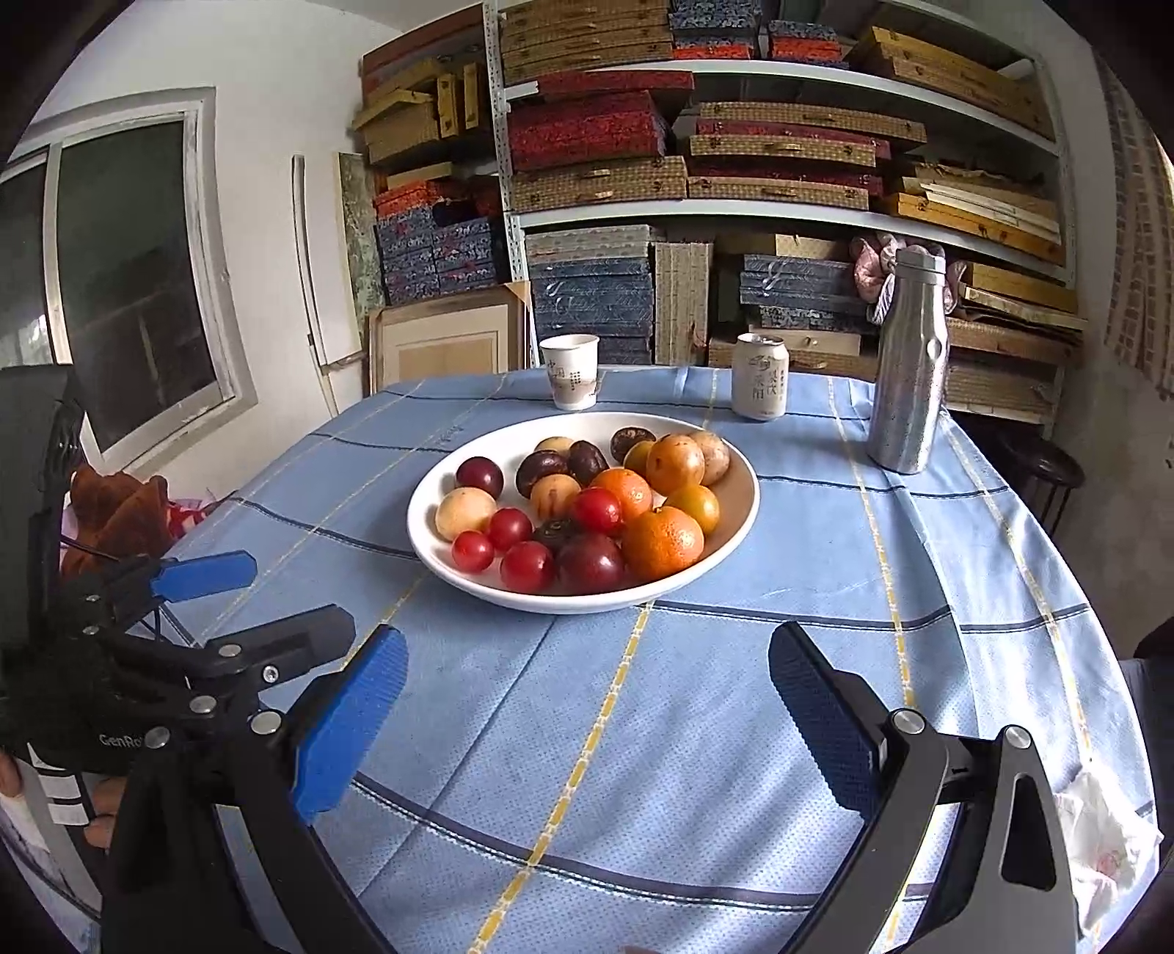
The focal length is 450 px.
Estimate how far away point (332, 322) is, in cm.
134.9
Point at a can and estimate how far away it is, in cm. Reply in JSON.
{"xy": [760, 362], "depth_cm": 44.2}
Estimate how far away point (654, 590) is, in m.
0.228
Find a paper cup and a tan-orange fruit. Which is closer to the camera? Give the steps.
Paper cup: at (572, 356), depth ≈ 51.3 cm
Tan-orange fruit: at (662, 541), depth ≈ 24.5 cm
Comparison: 24.5 < 51.3
Closer to the camera: tan-orange fruit
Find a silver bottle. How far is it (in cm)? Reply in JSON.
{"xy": [915, 349], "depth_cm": 30.9}
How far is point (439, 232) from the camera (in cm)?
136.3
